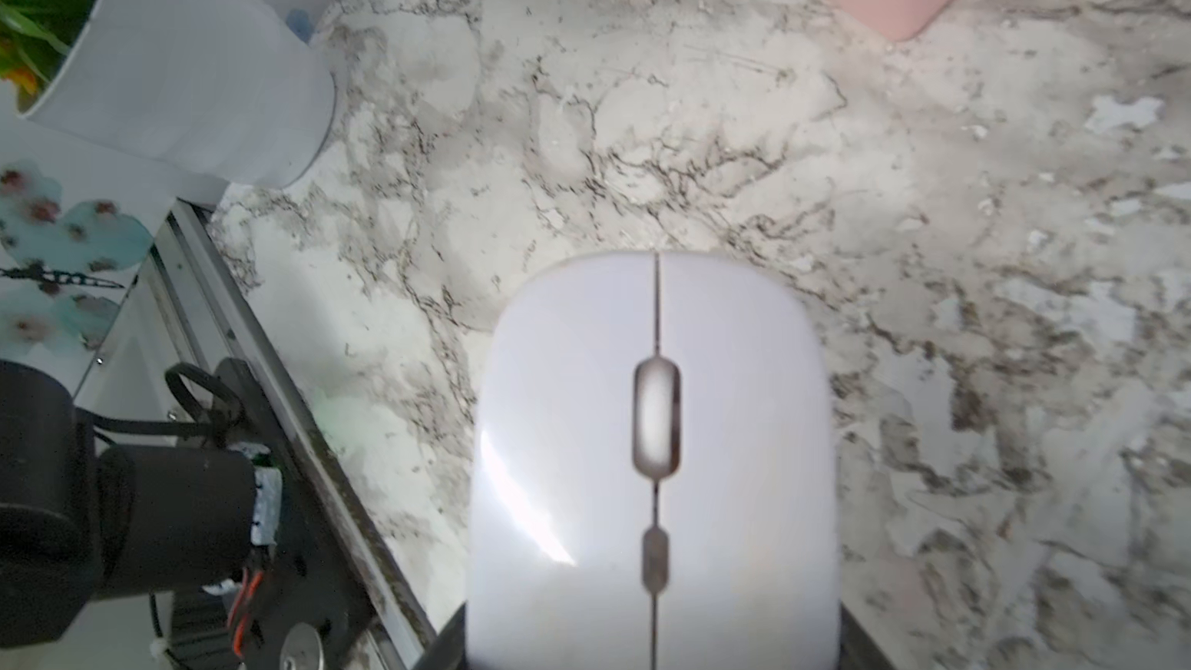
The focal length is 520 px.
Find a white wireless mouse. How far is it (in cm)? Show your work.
Pixel: (651, 609)
Opposite edges: (470, 528), (836, 528)
Span in pixels = 836 - 470 = 366 px
Real span ~ 5.1 cm
Depth = focal length * real span / span in pixels = 520 * 5.1 / 366 = 7.2 cm
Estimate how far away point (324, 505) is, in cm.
26.1
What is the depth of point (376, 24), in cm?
34.8
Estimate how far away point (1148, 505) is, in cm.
12.4
